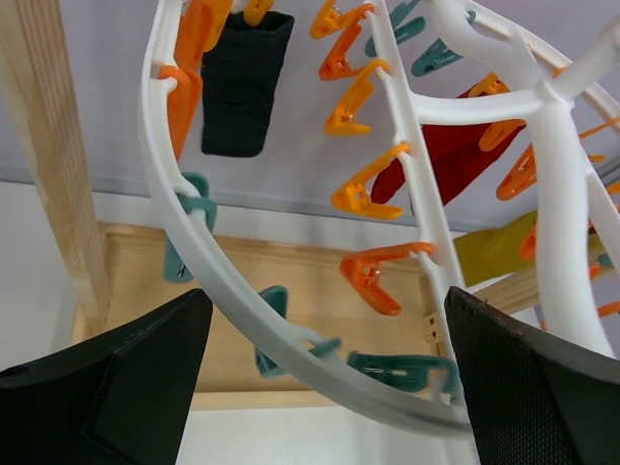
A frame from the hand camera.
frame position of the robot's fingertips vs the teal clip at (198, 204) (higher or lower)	Lower
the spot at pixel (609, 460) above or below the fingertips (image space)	Below
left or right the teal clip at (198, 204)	Left
